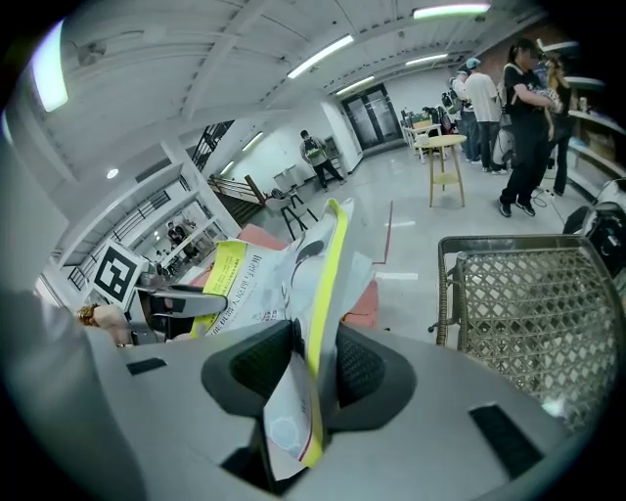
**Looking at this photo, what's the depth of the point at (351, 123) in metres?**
4.90m

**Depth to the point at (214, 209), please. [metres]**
2.10m

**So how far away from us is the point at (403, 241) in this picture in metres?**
1.34m

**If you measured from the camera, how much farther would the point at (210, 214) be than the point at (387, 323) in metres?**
1.26m

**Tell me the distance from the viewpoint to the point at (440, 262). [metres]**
0.34m

